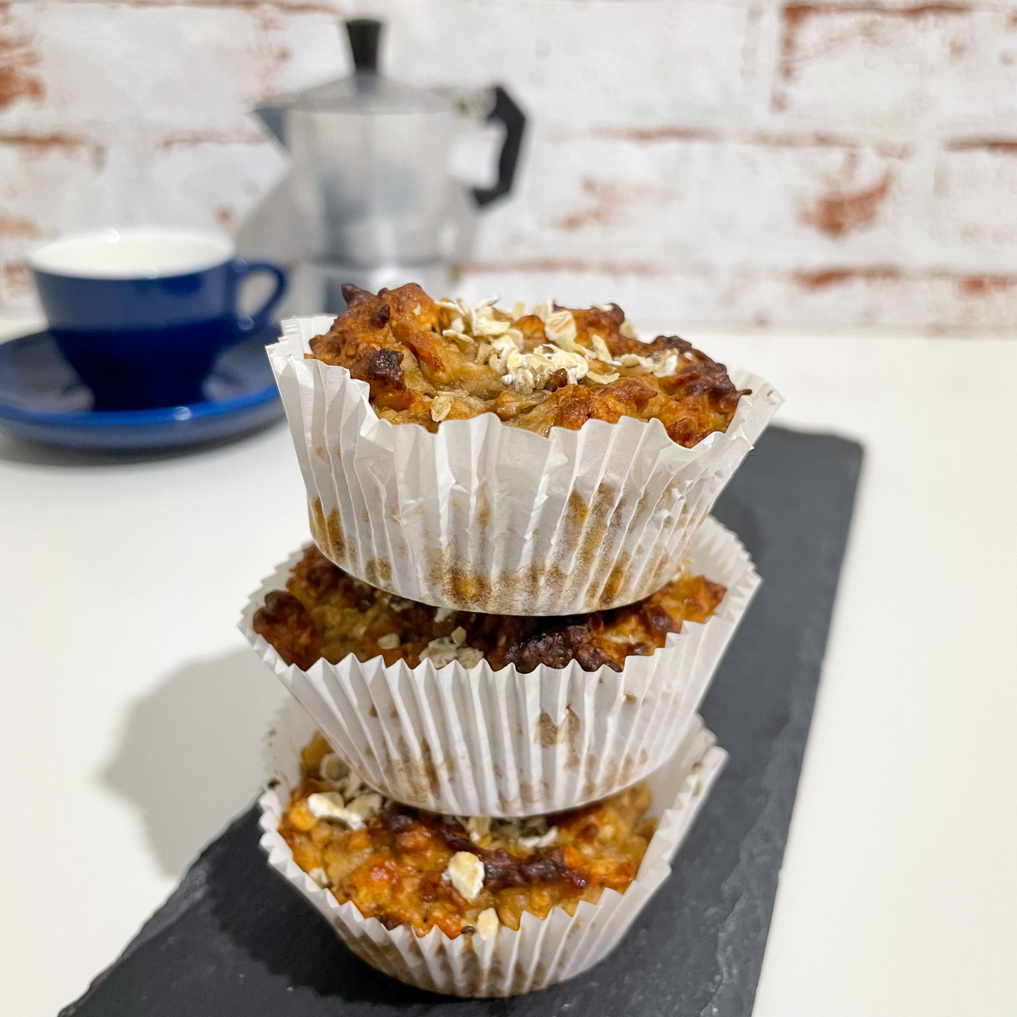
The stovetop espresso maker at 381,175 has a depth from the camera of 0.73 m.
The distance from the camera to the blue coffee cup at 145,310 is 0.63 m.
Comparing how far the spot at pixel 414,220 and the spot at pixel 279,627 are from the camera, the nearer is the spot at pixel 279,627.
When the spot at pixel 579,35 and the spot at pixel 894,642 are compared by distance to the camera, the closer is the spot at pixel 894,642.
